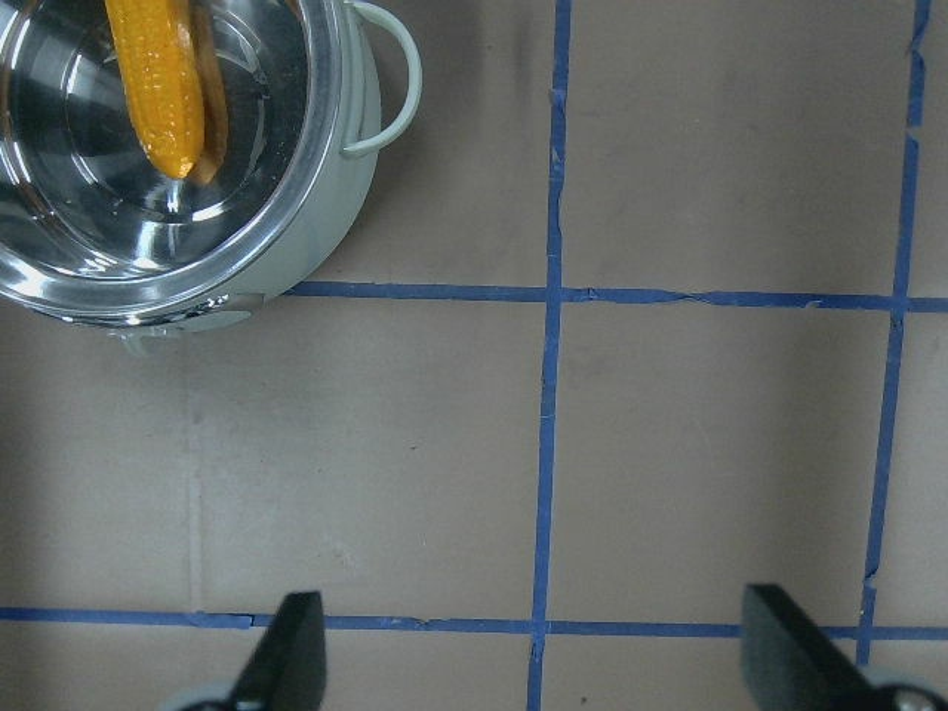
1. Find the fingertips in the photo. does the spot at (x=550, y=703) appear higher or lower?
lower
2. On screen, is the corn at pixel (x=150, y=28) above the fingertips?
yes
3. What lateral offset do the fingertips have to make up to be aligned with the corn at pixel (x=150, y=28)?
left 0.186m
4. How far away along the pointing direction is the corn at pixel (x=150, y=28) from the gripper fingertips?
0.222m
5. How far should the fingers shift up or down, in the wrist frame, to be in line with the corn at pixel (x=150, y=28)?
up 0.212m
